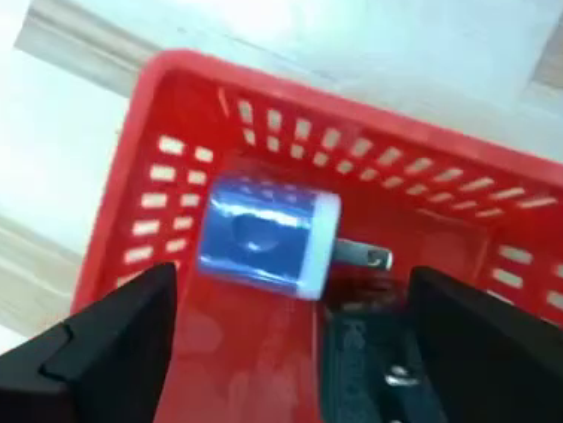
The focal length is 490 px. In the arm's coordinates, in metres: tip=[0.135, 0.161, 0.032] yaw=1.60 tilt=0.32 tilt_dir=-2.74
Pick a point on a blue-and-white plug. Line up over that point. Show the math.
Blue-and-white plug: at (271, 245)
Going straight down, the gripper lands at: (297, 279)
Error right in the picture ≈ -0.007 m
Error up in the picture ≈ 0.008 m
Picture right, in the arm's axes = (cos(yaw), sin(yaw)) = (cos(1.60), sin(1.60)) = (-0.029, 1.000)
Picture up, in the arm's axes = (-sin(yaw), cos(yaw)) = (-1.000, -0.029)
Move = error right × picture right + error up × picture up = -0.007 × (-0.029, 1.000) + 0.008 × (-1.000, -0.029) = (-0.008, -0.007) m
New position = tip + move = (0.135, 0.161) + (-0.008, -0.007) = (0.127, 0.154) m
Length of the move = √((-0.008)² + (-0.007)²) = 0.011 m
Lined up before moving (within 0.02 m)? 0.011 < 0.02, so yes
